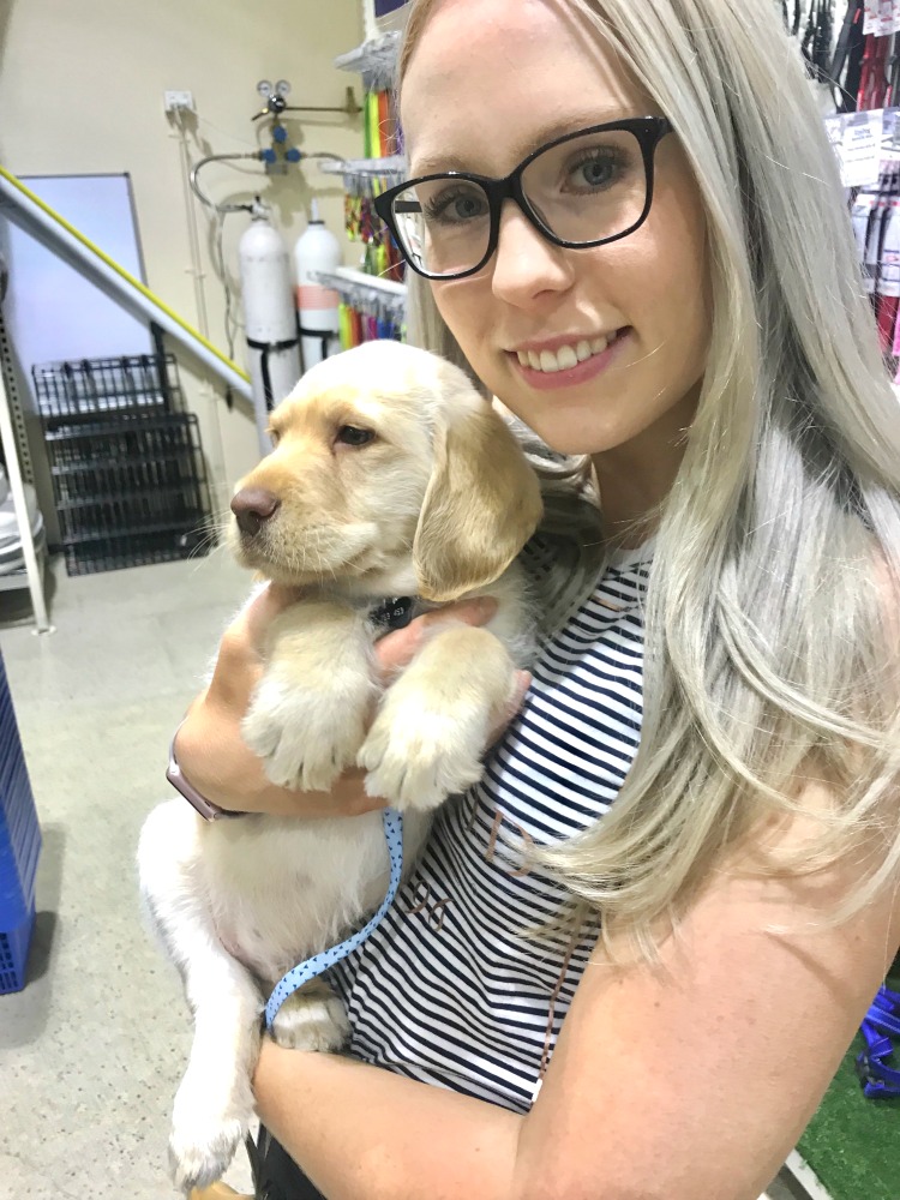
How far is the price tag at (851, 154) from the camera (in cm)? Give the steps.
Edge pixels: (854, 112), (854, 188)
Physical size ~ 12.0 cm
Size in pixels = 188 - 112 = 76 px
Focal length ~ 900 px
Distance from the camera = focal length * physical size / size in pixels = 900 * 12.0 / 76 = 142.1 cm
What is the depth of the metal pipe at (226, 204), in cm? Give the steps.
Edge pixels: (195, 162), (261, 162)
Physical size ~ 28.9 cm
Size in pixels = 261 - 195 = 66 px
Distance from the camera = focal length * physical size / size in pixels = 900 * 28.9 / 66 = 394.1 cm
